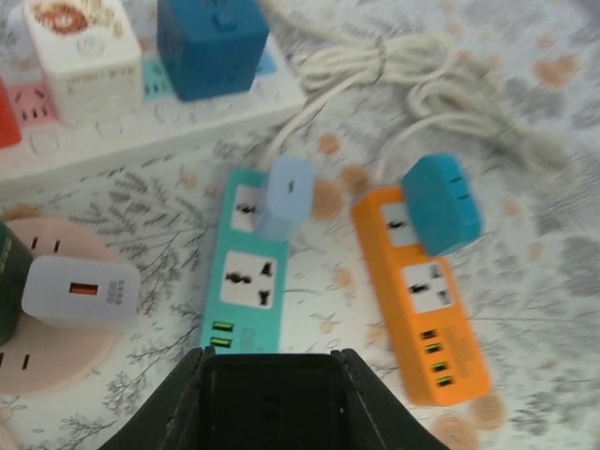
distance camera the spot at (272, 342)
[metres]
0.250 metres.
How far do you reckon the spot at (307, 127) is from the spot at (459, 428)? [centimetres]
26.3 centimetres.
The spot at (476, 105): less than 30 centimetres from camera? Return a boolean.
False
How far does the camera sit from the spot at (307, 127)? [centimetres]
35.9 centimetres.
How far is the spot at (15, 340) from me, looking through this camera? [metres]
0.204 metres.
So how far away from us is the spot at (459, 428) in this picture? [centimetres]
30.2 centimetres.
